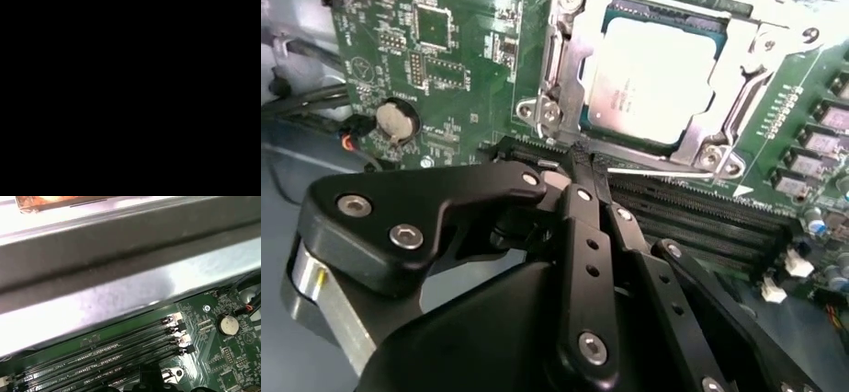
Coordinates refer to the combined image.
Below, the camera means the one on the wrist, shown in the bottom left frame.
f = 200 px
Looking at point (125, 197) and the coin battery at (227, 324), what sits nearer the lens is the coin battery at (227, 324).
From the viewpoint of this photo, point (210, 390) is 10.1 cm away.
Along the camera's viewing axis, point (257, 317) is 22.1 cm out.
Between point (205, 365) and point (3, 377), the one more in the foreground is point (3, 377).
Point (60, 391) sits 16.2 cm from the camera.
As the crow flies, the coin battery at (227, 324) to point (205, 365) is 4.5 cm.
